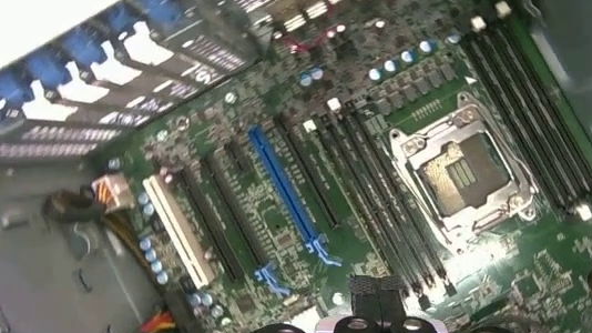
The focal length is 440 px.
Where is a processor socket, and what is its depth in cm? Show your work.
Location: (459, 163)
Endpoints: (432, 123), (497, 223)
Size in pixels = sqrt((497 - 432)^2 + (223 - 123)^2) = 119 px
Physical size ≈ 8.3 cm
Distance = focal length * physical size / size in pixels = 440 * 8.3 / 119 = 30.7 cm
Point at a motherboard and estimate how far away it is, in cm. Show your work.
Location: (400, 138)
Endpoints: (179, 300), (563, 97)
Size in pixels = sqrt((563 - 179)^2 + (300 - 97)^2) = 434 px
Physical size ≈ 31.2 cm
Distance = focal length * physical size / size in pixels = 440 * 31.2 / 434 = 31.6 cm
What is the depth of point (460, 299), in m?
0.308
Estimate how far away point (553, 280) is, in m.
0.306
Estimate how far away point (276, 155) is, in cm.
31.6
